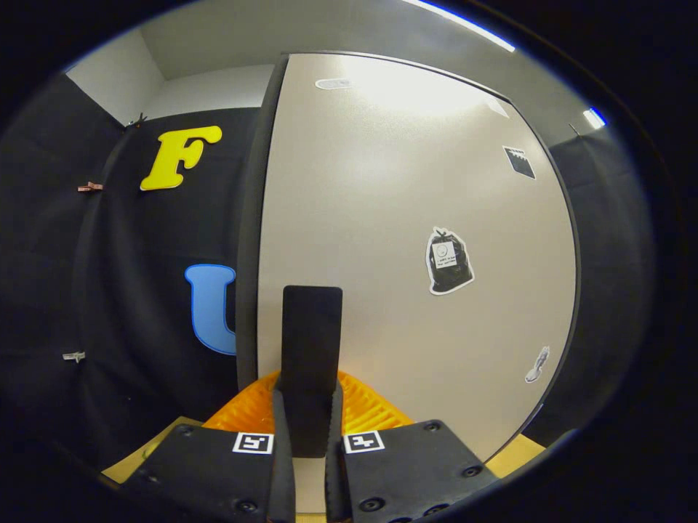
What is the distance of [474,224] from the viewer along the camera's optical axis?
0.170m

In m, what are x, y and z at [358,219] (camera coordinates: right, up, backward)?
(0.007, 0.033, -0.159)

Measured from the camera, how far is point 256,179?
0.510 feet

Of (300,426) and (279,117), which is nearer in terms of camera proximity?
(300,426)

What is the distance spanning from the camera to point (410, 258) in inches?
6.28

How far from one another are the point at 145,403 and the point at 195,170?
909 mm

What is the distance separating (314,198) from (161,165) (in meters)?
0.777

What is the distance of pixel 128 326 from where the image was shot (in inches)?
16.74

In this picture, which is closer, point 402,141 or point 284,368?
point 284,368

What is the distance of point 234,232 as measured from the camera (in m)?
0.573

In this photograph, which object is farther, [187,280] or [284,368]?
[187,280]

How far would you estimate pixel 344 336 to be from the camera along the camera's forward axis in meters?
0.147

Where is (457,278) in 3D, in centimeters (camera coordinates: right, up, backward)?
(8.3, -1.4, -16.3)

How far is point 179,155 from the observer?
560mm

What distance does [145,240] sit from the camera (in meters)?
0.489

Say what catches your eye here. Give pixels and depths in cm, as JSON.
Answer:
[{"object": "door", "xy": [420, 218], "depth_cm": 16.5}]

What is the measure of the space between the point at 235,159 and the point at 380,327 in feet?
2.393

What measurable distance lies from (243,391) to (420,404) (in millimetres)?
131
